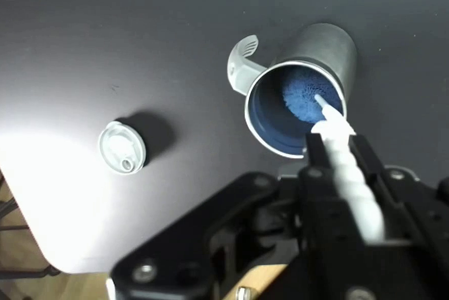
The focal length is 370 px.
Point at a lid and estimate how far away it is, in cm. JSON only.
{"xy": [120, 145], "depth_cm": 63.3}
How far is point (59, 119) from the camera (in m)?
0.663
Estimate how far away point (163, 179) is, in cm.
65.5
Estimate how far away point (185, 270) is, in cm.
8.5
